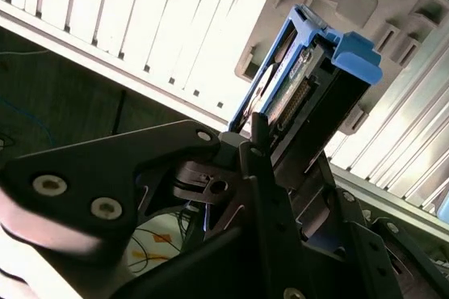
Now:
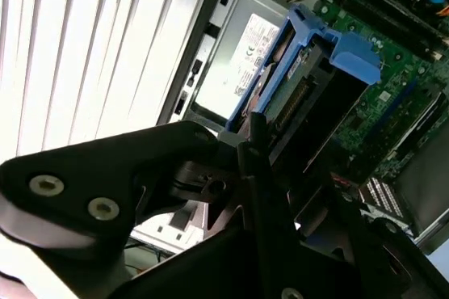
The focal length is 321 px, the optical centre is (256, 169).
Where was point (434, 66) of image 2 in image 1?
out of view
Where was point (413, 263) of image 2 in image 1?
on the gripper
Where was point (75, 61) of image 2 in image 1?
out of view
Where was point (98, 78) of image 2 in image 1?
out of view
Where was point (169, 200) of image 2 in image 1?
on the gripper
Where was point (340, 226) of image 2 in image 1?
on the gripper
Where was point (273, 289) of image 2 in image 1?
on the gripper
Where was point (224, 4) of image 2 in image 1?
out of view
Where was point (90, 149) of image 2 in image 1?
on the gripper
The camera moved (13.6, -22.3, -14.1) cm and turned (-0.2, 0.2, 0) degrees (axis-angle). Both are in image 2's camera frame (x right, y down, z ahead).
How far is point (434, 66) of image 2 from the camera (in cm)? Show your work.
Match in image 1: out of view, so can't triangulate
Depth by eye ≈ 42.5 cm
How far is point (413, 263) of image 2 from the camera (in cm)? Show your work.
Match in image 1: it moves with the camera, so can't triangulate
Depth by eye ≈ 10.8 cm
